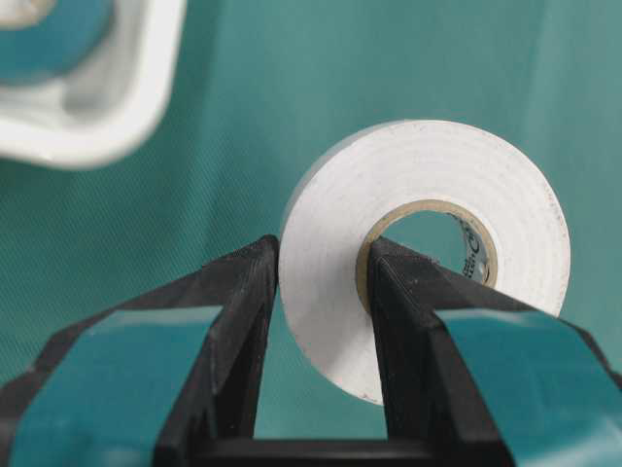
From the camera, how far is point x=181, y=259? 24.0 centimeters
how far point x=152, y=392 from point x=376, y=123 19.5 centimeters
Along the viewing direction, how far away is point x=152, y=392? 7.8 centimeters
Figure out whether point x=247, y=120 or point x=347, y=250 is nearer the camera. point x=347, y=250
